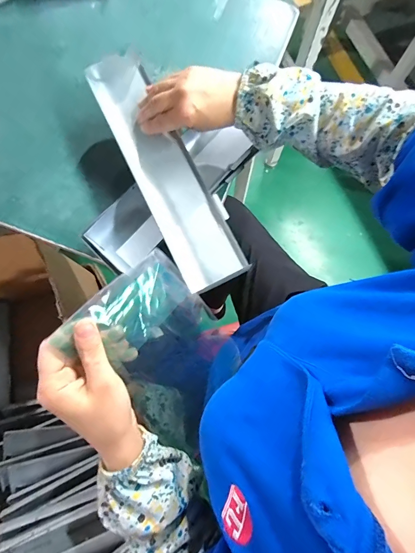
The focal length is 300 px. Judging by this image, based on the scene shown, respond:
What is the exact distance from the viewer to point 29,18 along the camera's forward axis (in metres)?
0.485

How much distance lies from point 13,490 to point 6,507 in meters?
0.035

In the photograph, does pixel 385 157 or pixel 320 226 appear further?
pixel 320 226

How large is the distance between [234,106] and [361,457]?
0.345 metres

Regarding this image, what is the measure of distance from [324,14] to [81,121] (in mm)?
668

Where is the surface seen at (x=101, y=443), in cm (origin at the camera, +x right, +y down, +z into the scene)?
(-8.8, 13.9, 25.2)

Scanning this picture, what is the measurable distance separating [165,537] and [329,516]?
0.644 feet

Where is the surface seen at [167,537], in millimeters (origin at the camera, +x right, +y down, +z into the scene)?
(-36, 232, 269)

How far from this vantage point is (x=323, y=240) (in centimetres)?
119.6

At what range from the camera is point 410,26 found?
1.524 metres

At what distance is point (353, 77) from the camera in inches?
56.49

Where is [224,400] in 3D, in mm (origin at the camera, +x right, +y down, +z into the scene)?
(15, 110, 268)

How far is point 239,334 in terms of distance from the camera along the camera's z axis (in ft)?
1.693

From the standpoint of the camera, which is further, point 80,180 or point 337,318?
point 80,180

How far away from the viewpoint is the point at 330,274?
46.85 inches

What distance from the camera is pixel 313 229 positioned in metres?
1.195

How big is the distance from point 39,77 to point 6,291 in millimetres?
692

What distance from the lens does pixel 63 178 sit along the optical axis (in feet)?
1.392

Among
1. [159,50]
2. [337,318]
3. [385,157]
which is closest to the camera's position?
[337,318]

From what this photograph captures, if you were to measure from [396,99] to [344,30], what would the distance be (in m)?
1.527

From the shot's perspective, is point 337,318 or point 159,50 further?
point 159,50

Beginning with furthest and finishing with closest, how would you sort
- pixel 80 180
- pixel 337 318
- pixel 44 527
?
pixel 44 527 > pixel 80 180 > pixel 337 318

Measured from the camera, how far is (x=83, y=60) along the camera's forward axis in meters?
0.478
